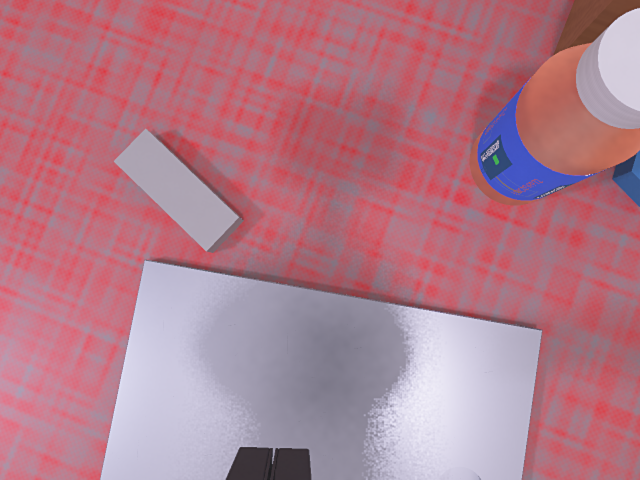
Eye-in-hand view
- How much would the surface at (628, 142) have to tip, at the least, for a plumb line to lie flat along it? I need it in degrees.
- roughly 21°
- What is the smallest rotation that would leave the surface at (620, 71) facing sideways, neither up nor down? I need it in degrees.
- roughly 90°
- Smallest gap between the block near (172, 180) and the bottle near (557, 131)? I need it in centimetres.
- roughly 11.5 centimeters
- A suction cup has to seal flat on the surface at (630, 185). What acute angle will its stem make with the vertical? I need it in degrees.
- roughly 90°
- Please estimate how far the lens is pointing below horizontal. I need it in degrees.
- roughly 84°
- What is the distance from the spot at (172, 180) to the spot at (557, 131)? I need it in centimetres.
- roughly 16.9 centimeters
